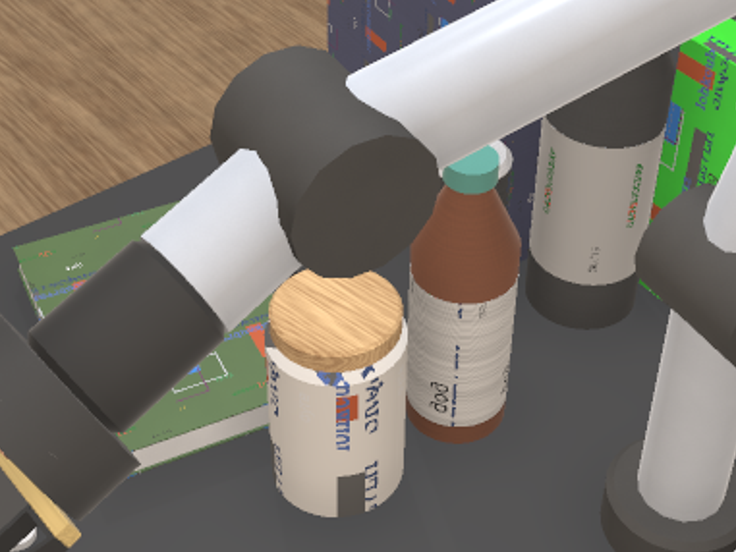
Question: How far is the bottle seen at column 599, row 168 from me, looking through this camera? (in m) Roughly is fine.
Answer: 0.78

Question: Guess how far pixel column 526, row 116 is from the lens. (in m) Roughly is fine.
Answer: 0.49

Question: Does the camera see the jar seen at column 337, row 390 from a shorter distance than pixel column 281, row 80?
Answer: no

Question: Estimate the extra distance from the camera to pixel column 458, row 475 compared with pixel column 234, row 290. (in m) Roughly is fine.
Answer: 0.31

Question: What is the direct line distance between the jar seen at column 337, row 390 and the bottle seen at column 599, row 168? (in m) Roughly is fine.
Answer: 0.22

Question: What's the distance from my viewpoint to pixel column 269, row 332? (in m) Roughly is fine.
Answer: 0.70

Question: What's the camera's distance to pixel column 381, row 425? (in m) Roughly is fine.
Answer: 0.71

